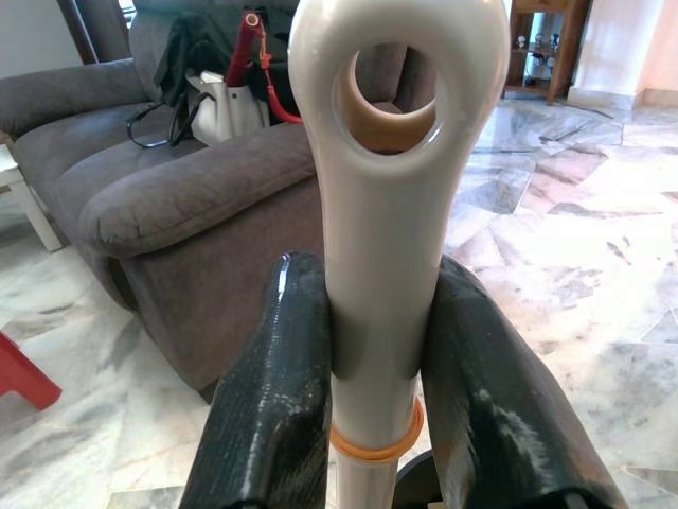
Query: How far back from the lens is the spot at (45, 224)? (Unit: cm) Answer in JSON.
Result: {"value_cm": 157.4}
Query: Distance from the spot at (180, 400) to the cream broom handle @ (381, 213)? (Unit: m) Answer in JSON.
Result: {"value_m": 1.077}
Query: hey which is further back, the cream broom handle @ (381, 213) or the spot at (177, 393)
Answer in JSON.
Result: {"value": "spot at (177, 393)"}
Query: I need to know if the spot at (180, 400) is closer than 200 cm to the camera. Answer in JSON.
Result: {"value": true}
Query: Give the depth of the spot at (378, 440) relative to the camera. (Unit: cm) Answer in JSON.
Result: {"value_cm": 10.3}
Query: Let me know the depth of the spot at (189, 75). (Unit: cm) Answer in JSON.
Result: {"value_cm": 106.4}
